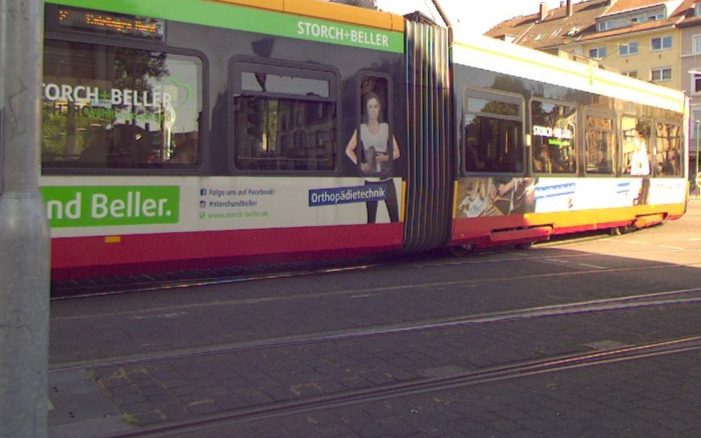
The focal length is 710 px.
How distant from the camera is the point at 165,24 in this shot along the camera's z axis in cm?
715

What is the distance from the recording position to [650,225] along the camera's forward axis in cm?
1658

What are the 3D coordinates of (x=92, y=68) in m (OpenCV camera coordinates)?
(-3.36, -1.89, 9.05)

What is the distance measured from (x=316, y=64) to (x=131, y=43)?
91.4 inches

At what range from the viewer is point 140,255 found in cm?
712

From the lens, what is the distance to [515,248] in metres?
11.6

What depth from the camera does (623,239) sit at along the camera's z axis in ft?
43.9

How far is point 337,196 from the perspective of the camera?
8706mm

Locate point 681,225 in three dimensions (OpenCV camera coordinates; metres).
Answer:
(7.63, 0.11, 16.81)

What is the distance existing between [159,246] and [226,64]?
6.68 ft

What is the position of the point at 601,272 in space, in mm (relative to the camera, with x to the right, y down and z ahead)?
(3177, 631, 9222)

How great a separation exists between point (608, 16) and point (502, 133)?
6037cm

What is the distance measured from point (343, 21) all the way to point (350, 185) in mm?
1944

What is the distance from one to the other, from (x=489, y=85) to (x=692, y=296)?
13.8 feet

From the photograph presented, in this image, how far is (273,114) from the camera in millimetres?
10306

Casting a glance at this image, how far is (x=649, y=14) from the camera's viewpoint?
66.1 metres

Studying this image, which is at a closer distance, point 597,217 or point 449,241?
point 449,241

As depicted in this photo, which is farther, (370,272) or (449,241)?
(449,241)

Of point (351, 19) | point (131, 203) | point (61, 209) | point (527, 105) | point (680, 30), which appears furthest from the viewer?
point (680, 30)

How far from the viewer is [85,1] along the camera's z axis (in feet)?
21.7

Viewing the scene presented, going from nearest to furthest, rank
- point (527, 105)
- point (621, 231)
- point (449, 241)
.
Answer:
point (449, 241) < point (527, 105) < point (621, 231)

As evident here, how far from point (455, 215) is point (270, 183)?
10.9ft

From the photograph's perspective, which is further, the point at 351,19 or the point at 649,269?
the point at 649,269
